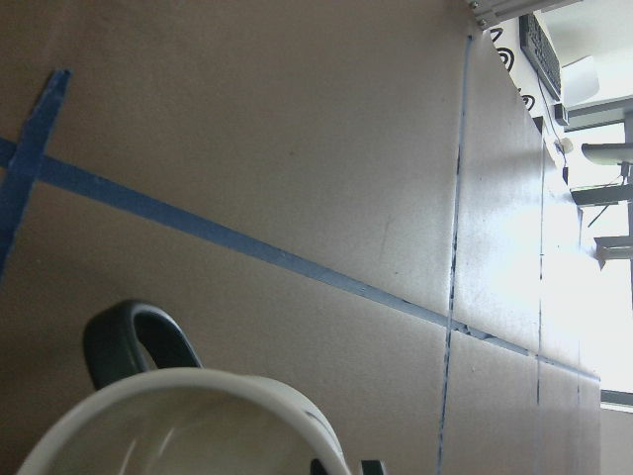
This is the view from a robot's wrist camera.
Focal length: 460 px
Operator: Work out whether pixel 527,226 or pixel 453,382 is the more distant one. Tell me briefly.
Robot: Pixel 527,226.
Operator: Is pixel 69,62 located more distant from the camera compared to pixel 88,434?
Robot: yep
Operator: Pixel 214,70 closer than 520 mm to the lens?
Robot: yep
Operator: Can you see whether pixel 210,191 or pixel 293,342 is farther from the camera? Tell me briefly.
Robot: Probably pixel 293,342.
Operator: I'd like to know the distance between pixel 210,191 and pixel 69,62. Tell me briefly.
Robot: Roughly 81 mm.
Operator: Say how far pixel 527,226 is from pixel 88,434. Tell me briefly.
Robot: Around 713 mm, point to point.
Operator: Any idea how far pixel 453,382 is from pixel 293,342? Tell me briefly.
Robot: It's about 255 mm.
